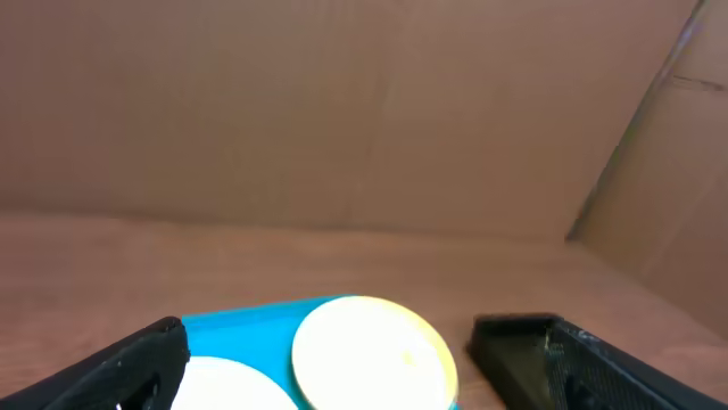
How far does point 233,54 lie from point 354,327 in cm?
41.3

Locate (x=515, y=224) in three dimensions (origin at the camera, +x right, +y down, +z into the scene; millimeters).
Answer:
(379, 47, 928)

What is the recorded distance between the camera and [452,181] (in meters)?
0.786

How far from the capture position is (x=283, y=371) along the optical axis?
0.398m

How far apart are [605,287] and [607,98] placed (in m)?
0.428

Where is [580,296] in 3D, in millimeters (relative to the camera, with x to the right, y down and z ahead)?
(444, 186, 756)

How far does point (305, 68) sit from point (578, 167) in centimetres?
71.5

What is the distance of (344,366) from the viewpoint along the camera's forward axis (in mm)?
416

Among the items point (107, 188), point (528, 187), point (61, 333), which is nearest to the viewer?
point (61, 333)

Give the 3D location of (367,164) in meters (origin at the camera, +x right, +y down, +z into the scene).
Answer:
(0.005, -0.078, 0.694)

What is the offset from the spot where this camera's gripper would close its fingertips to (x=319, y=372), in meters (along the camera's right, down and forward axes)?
(-0.049, 0.146, 0.302)

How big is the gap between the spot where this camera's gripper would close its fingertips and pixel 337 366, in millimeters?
351

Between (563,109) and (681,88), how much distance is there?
318 mm

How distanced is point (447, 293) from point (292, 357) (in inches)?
12.87

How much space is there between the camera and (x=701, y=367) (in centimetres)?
63.6

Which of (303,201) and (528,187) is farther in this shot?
(528,187)

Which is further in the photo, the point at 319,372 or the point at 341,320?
the point at 341,320

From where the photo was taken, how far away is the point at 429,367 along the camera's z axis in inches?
17.15

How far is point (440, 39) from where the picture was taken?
0.624 metres

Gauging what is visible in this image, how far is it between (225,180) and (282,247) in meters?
0.146

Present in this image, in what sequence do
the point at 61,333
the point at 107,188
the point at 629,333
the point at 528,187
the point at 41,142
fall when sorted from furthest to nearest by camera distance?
the point at 528,187, the point at 629,333, the point at 107,188, the point at 41,142, the point at 61,333

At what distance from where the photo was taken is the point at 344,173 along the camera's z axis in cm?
68.4

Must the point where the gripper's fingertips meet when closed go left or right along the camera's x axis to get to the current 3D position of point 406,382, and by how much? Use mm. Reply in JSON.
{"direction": "right", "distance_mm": 48}

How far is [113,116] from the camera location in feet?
1.677

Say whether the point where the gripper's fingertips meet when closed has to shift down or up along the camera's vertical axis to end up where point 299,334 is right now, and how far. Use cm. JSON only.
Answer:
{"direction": "down", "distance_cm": 11.2}

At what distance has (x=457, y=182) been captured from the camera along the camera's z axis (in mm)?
795
